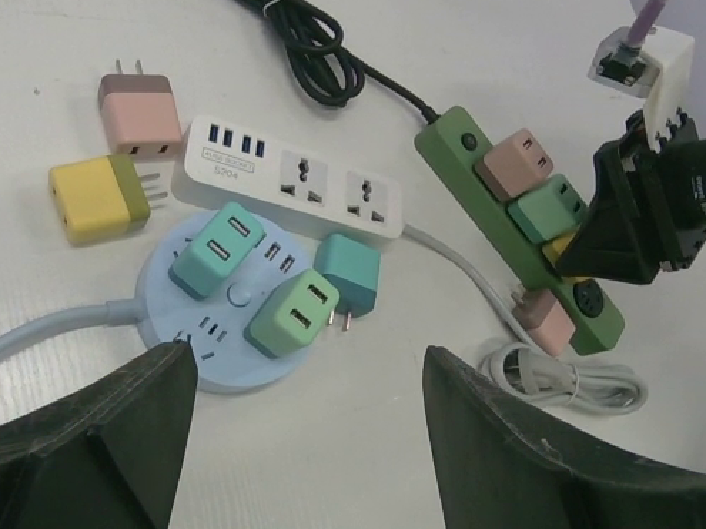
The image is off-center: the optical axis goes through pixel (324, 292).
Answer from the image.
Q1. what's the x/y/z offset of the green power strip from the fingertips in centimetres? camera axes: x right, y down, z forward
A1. [10.8, -13.4, 29.8]

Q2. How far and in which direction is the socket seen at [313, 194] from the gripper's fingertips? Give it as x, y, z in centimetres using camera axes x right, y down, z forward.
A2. [-0.3, -8.0, 22.0]

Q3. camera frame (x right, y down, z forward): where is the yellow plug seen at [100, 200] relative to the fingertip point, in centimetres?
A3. [-11.8, -6.6, 15.5]

